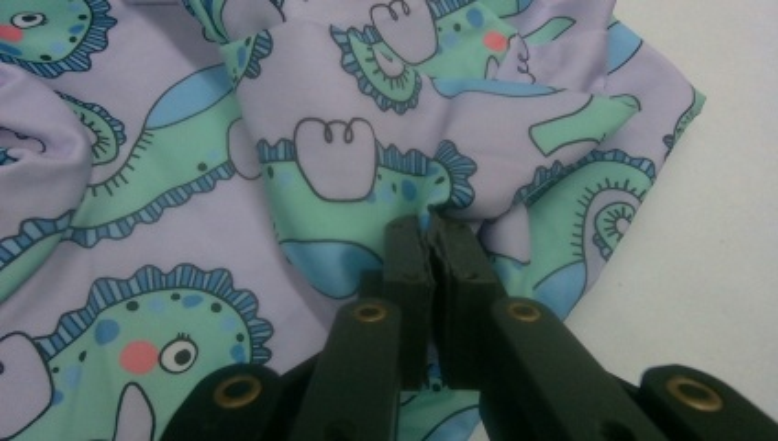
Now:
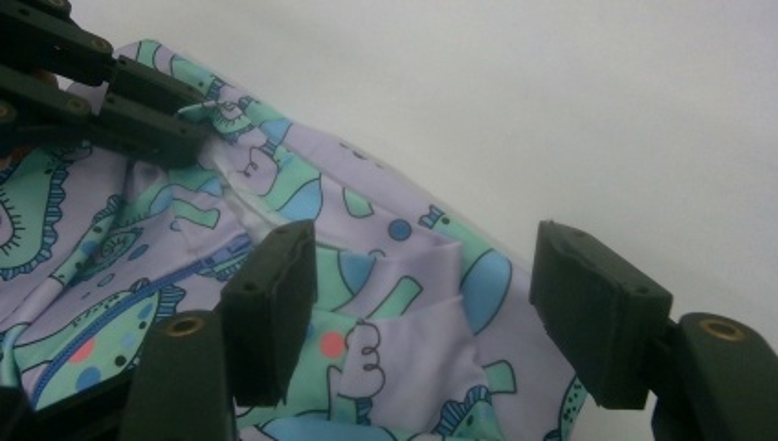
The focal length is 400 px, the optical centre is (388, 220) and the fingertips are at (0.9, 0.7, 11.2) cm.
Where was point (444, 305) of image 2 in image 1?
[596, 34]
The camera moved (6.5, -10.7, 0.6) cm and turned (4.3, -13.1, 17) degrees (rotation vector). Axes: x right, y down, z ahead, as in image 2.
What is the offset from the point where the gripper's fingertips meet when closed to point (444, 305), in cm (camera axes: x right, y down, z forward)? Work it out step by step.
In image 1: (596, 34)
Lens distortion: small
Without the rotation = (596, 34) rotated by (-4.3, 13.1, -17) degrees = (646, -25)
Disparity in y = -25 - 305 = -330 px
Pixels from centre = -25 - 220 = -245 px
Depth = (focal length × move down - pixels from centre × move ahead) / disparity = (400 × (-10.7) - (-245) × 0.6) / (-330) = (-4280 - (-147)) / (-330) = -4133 / (-330) = 12.5 cm
Right of the camera = (x - centre x) × depth / focal length = (444 - 388) × 12.5 / 400 = 1.8 cm
Down from the camera = (y - centre y) × depth / focal length = (305 - 220) × 12.5 / 400 = 2.7 cm
Offset = (right, down, depth) - fingertips = (1.8, 2.7, 12.5) - (0.9, 0.7, 11.2) = (0.9, 2.0, 1.3) cm
Would the fingertips close on that exact spot? no
